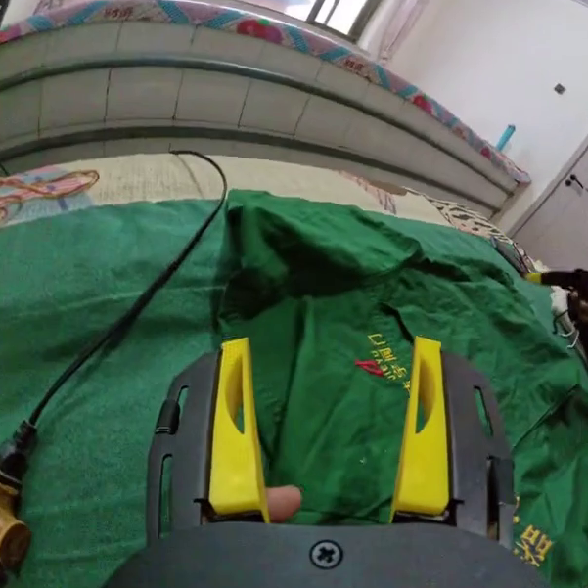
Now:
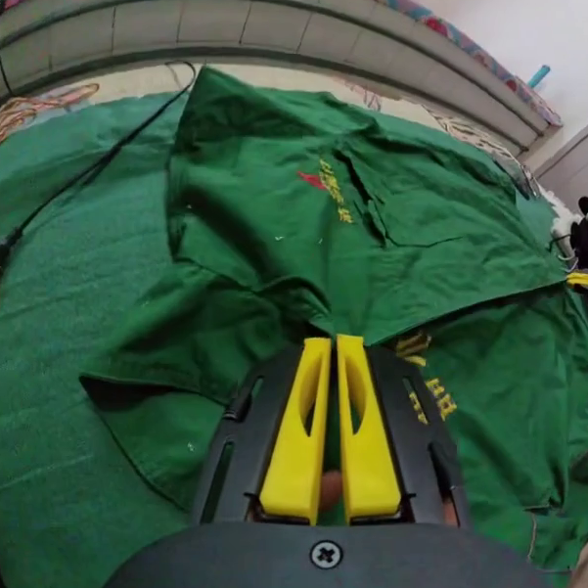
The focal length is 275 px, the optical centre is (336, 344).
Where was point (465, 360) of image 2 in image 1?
[532, 495]
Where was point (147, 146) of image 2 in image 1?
[184, 291]
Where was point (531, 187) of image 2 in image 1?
[526, 264]
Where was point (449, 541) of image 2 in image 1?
on the gripper
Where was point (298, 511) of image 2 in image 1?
moved
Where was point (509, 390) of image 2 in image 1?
[560, 501]
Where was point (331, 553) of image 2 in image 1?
on the gripper
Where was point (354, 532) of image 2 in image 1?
on the gripper
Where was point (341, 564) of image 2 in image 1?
on the gripper
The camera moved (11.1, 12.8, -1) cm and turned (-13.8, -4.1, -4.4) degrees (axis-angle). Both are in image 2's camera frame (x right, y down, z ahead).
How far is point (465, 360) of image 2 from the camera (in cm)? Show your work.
Same point in image 1: (532, 495)
Lens distortion: too large to triangulate
Estimated depth ~ 30.4 cm
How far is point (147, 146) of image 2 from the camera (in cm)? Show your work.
Same point in image 1: (184, 291)
Lens distortion: too large to triangulate
Estimated depth ~ 23.8 cm
